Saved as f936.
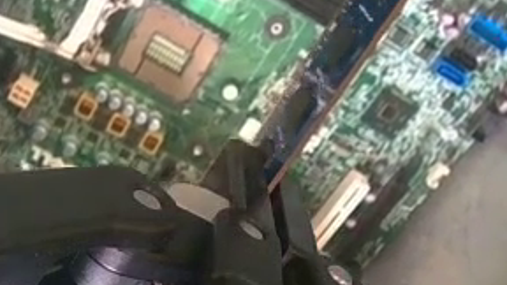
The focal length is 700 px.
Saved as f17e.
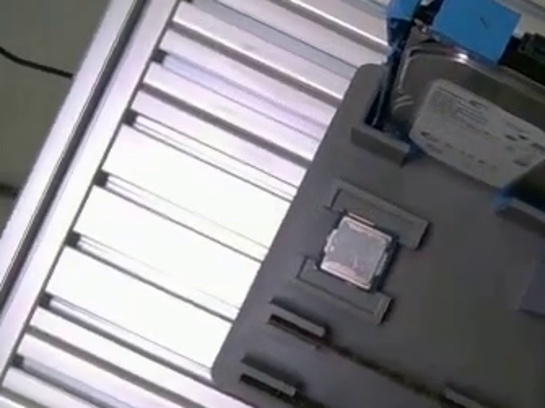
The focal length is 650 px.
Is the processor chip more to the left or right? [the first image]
left

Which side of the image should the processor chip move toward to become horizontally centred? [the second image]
left

